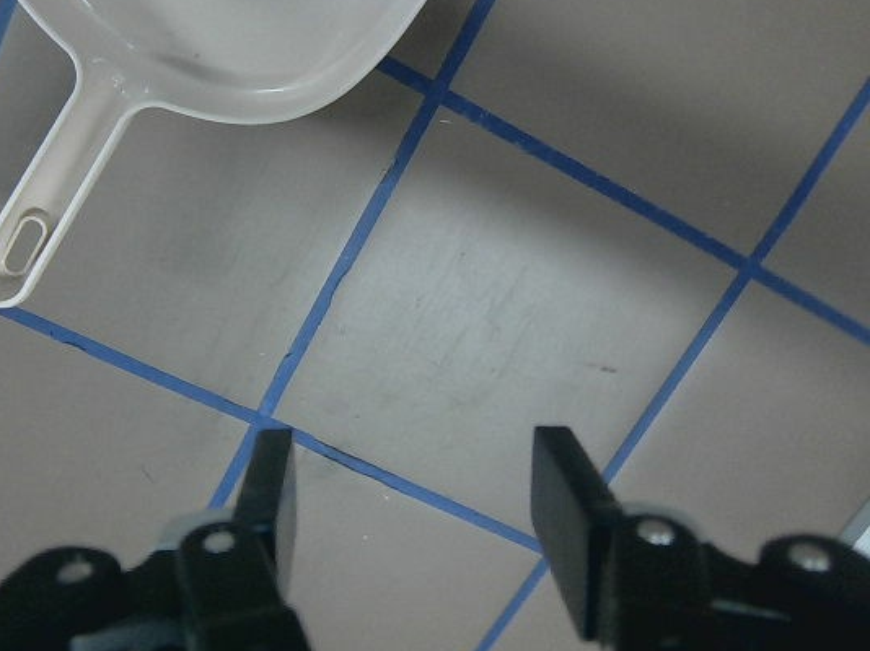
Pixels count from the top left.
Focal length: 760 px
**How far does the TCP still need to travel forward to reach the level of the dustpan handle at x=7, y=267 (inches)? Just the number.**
9.1

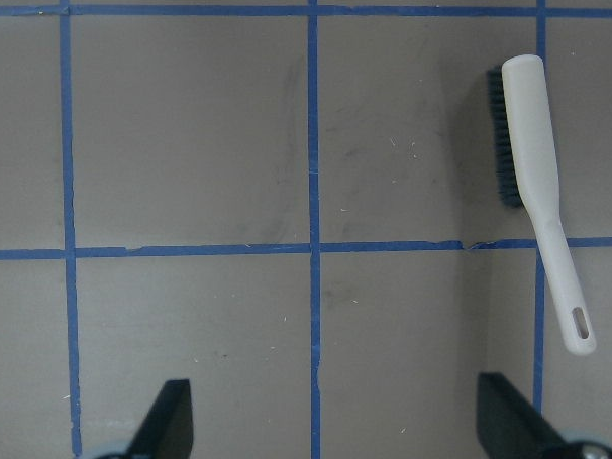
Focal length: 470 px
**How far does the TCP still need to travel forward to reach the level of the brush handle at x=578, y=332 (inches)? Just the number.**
9.5

